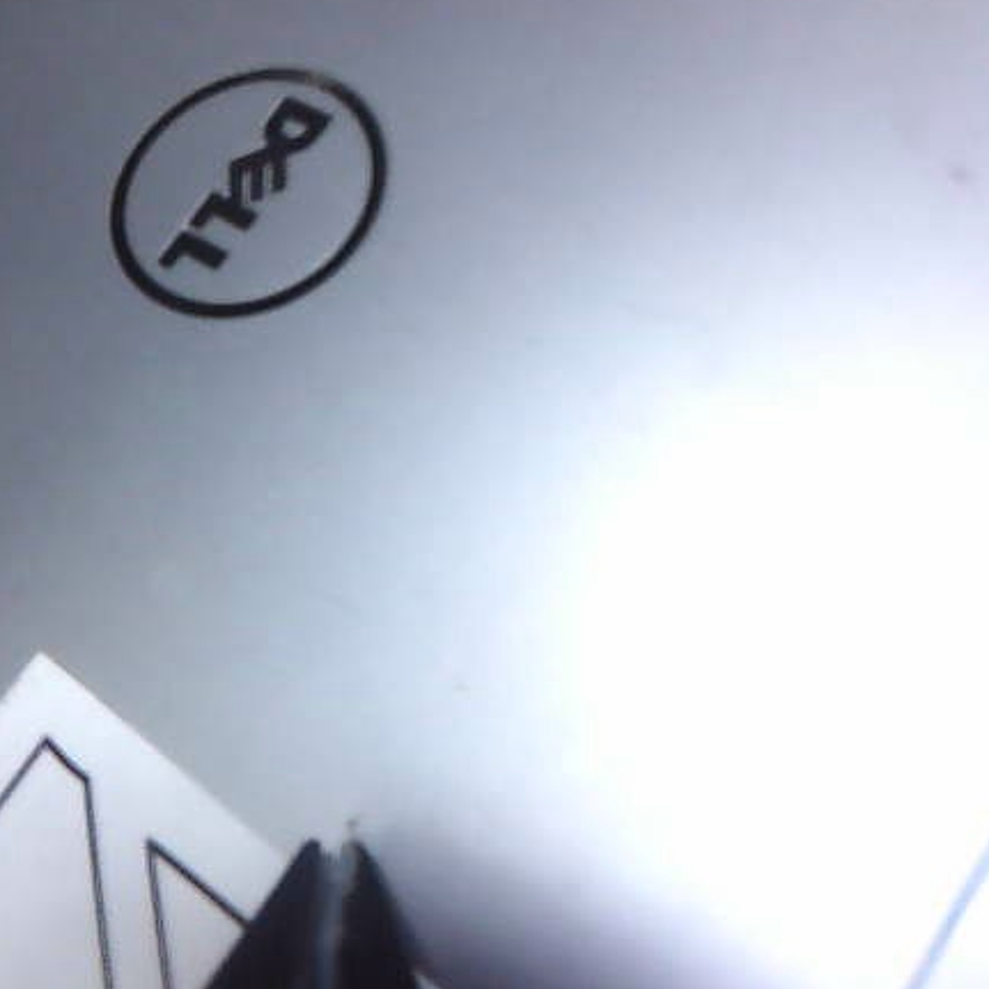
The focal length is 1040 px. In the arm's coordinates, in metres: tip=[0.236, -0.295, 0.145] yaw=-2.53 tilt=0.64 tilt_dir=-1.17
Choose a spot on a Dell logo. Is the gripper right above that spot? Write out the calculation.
Dell logo: at (248, 191)
Going straight down, the gripper lands at: (320, 828)
Offset right in the image ≈ -0.012 m
Offset up in the image ≈ 0.084 m
Image right, in the arm's axes = (cos(yaw), sin(yaw)) = (cos(-2.53), sin(-2.53)) = (-0.819, -0.574)
Image up, in the arm's axes = (-sin(yaw), cos(yaw)) = (0.574, -0.819)
Move = offset right × image right + offset up × image up = -0.012 × (-0.819, -0.574) + 0.084 × (0.574, -0.819) = (0.058, -0.062) m
New position = tip + move = (0.236, -0.295) + (0.058, -0.062) = (0.294, -0.357) m
Distance to move = √(0.058² + (-0.062)²) = 0.085 m
Lined up (within 0.02 m)? 0.085 ≥ 0.02, so no
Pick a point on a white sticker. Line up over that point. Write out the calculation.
White sticker: at (5, 873)
Going straight down, the gripper lands at: (320, 828)
Offset right in the image ≈ -0.035 m
Offset up in the image ≈ -0.007 m
Image right, in the arm's axes = (cos(yaw), sin(yaw)) = (cos(-2.53), sin(-2.53)) = (-0.819, -0.574)
Image up, in the arm's axes = (-sin(yaw), cos(yaw)) = (0.574, -0.819)
Move = offset right × image right + offset up × image up = -0.035 × (-0.819, -0.574) + (-0.007) × (0.574, -0.819) = (0.025, 0.026) m
New position = tip + move = (0.236, -0.295) + (0.025, 0.026) = (0.261, -0.269) m
Distance to move = √(0.025² + 0.026²) = 0.036 m
Lined up to begin with (within 0.02 m)? 0.036 ≥ 0.02, so no
